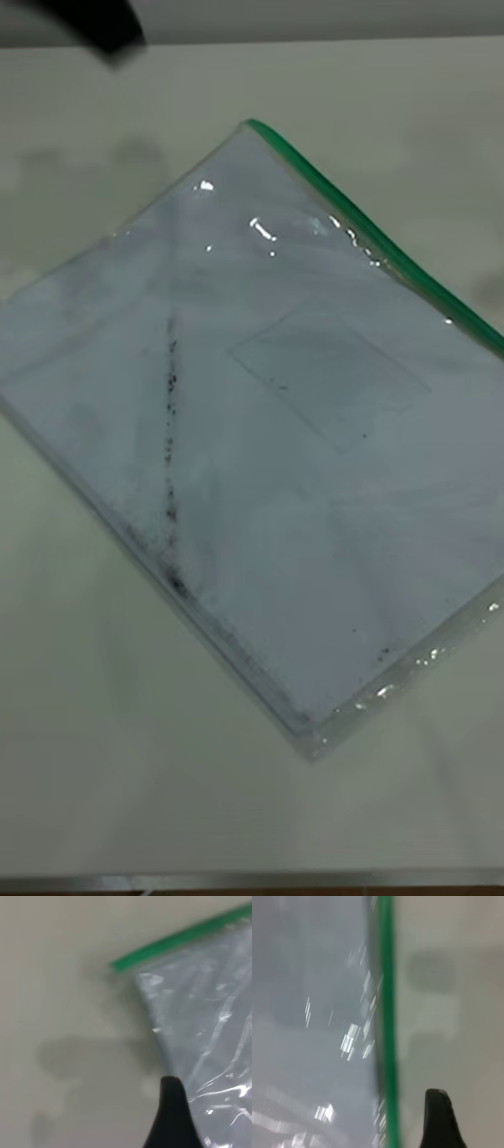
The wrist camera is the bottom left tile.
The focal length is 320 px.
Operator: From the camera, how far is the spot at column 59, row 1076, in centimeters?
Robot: 26.7 centimeters.
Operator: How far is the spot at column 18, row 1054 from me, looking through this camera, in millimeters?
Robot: 268 millimeters.
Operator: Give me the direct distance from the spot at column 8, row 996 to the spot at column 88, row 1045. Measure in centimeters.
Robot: 7.9 centimeters.
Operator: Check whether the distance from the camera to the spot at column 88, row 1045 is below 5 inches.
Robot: No.
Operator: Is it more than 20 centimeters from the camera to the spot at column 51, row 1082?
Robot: Yes.
